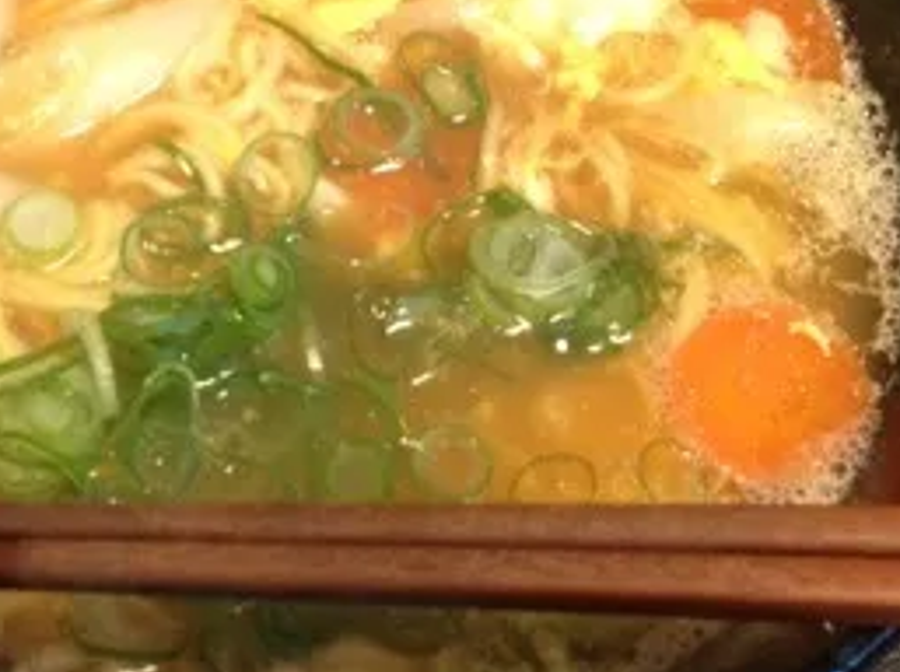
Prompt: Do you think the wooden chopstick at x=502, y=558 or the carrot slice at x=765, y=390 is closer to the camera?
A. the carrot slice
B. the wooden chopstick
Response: B.

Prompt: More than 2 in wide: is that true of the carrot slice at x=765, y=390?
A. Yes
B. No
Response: B.

